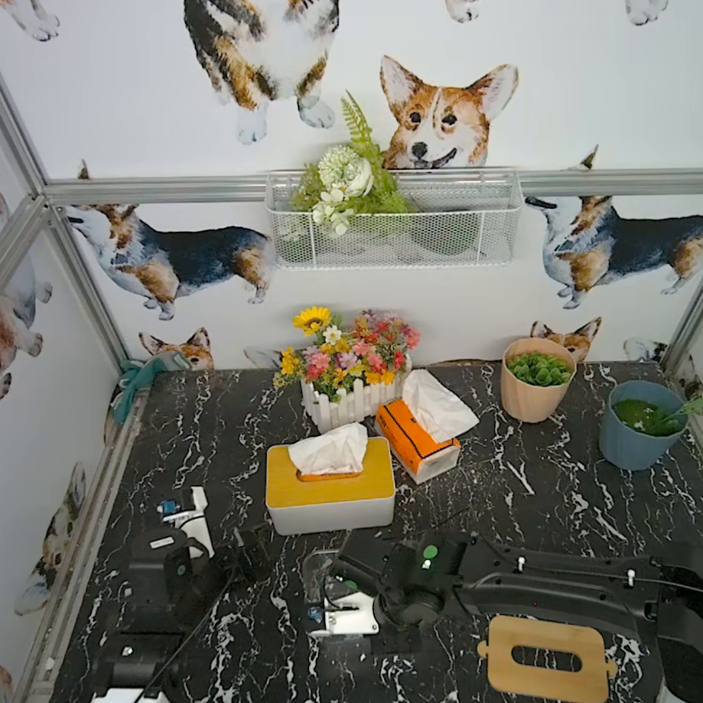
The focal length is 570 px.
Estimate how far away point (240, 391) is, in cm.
121.2
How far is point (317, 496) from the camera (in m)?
0.930
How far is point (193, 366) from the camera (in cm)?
127.2
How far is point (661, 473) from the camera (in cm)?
106.9
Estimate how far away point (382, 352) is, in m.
1.053
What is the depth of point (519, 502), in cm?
103.3
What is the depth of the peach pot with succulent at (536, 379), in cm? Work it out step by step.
Physical size ≈ 12.5 cm
Edge pixels: (501, 379), (571, 379)
Size in the image = 571 - 501 = 70 px
Depth = focal length · physical size / size in the image = 570 · 12.5 / 70 = 101.8 cm
